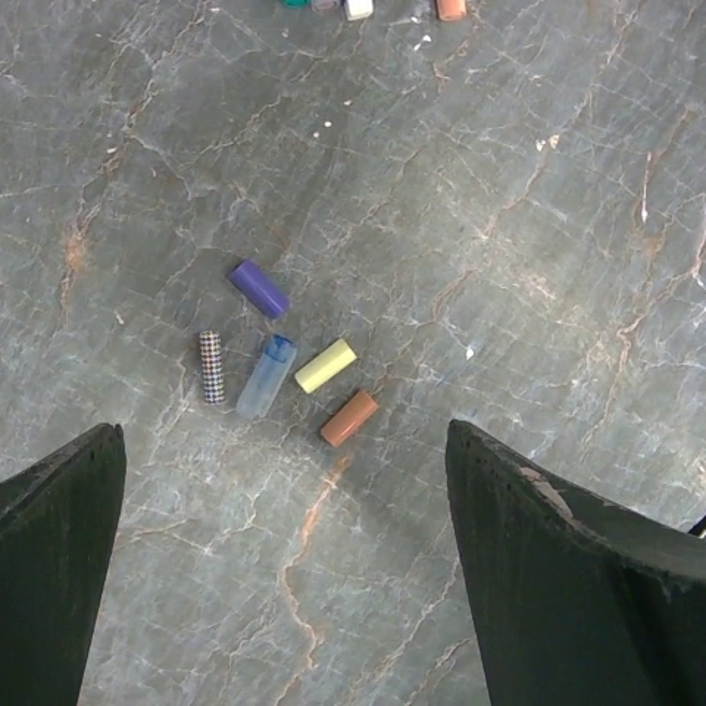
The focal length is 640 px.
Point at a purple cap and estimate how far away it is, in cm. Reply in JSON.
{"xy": [269, 300], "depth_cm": 30.3}
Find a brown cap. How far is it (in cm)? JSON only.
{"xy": [356, 411], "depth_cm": 31.5}
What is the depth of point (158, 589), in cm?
33.3
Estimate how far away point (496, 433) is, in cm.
33.0
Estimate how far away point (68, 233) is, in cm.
30.2
